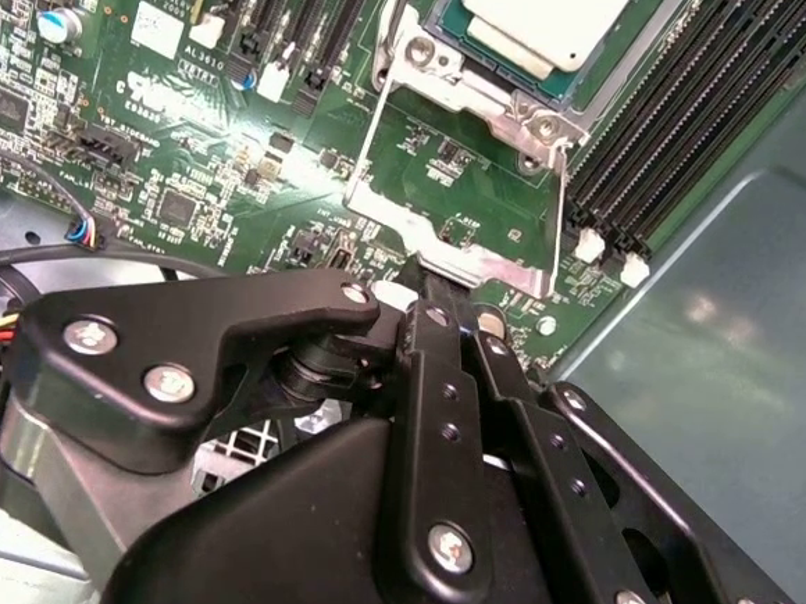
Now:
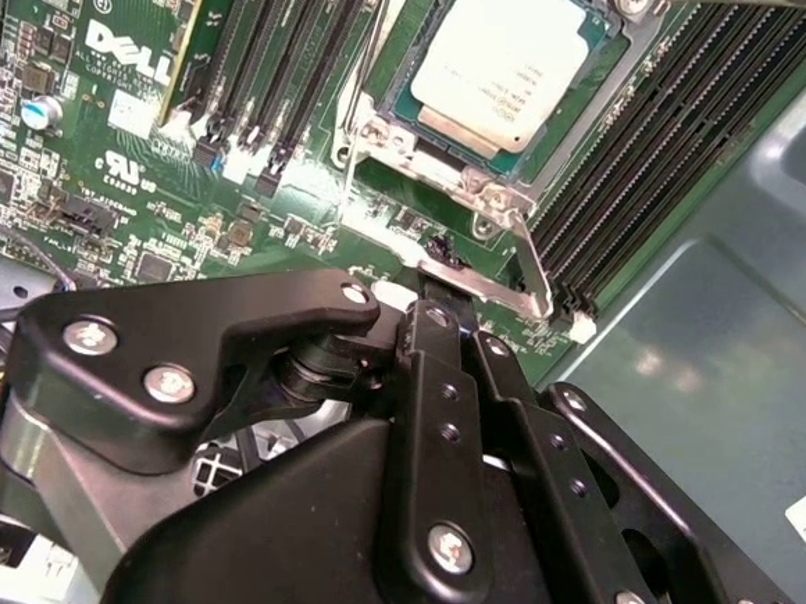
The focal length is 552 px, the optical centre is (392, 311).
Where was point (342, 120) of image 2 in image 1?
[384, 37]
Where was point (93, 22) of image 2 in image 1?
out of view
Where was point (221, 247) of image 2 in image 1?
[249, 183]
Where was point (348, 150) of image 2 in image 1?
[387, 73]
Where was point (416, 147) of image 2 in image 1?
[463, 67]
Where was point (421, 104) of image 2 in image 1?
[472, 15]
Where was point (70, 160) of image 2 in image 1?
[89, 83]
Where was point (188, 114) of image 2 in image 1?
[221, 22]
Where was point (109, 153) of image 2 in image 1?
[131, 75]
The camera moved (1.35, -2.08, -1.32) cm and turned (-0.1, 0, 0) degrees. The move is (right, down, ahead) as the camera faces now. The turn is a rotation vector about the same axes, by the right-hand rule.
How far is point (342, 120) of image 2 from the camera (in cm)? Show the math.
Match in image 1: (384, 37)
Lens distortion: small
Corrected for the turn = (384, 37) rotated by (0.1, 0, 0) degrees = (384, 36)
Parallax in y = 36 - 120 = -84 px
Pixels from centre = 36 - 311 = -275 px
Depth = (focal length * move down - pixels from centre * move ahead) / parallax = (552 * (-2.08) - (-275) * (-1.32)) / (-84) = (-1148.16 - 363) / (-84) = -1511.16 / (-84) = 18.0 cm
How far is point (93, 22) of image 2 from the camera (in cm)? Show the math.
Match in image 1: out of view, so can't triangulate
Depth: about 16.2 cm
